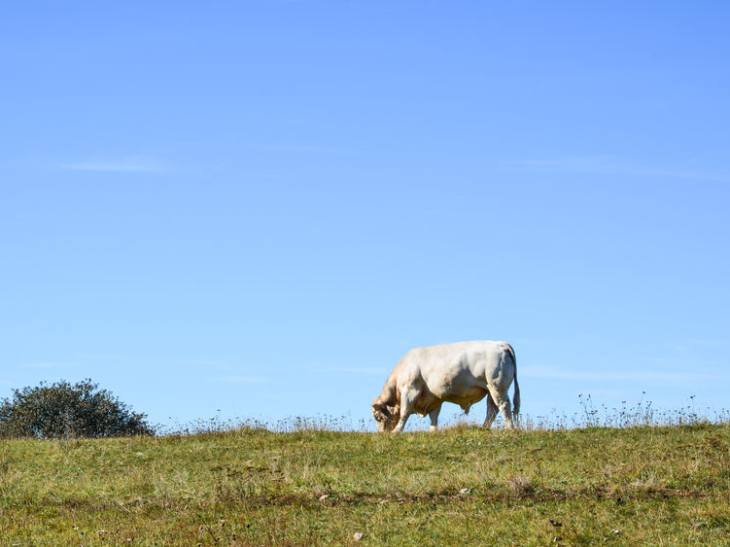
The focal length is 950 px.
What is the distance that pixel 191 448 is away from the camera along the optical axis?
947 inches

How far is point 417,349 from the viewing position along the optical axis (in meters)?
28.6

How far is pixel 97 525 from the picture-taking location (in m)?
15.8

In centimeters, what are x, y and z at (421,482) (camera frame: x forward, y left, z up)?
(1716, -102, -378)

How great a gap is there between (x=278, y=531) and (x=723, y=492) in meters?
7.11

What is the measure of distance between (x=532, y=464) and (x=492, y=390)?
7696 millimetres

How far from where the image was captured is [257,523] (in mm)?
14968

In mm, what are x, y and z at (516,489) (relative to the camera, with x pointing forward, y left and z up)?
(15933, -2542, -3619)

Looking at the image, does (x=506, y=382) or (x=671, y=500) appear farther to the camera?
(x=506, y=382)

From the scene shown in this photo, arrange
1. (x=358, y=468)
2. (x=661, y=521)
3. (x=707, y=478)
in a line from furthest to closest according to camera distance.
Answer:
(x=358, y=468) > (x=707, y=478) > (x=661, y=521)

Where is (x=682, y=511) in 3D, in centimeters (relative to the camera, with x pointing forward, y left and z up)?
(1413, -472, -354)

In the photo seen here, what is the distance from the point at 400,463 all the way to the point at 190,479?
4370 mm

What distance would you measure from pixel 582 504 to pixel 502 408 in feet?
37.6

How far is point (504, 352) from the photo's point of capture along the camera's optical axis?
26.6 metres

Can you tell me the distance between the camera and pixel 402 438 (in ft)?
77.7

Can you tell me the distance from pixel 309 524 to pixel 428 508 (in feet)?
6.45

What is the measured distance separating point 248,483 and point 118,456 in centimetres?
671

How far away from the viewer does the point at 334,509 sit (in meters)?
15.6

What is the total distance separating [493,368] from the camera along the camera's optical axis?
86.8 feet

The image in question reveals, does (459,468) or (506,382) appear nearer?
(459,468)

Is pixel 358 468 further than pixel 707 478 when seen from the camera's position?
Yes

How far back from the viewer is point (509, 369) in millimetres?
26550

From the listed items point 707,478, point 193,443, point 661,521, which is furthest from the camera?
point 193,443
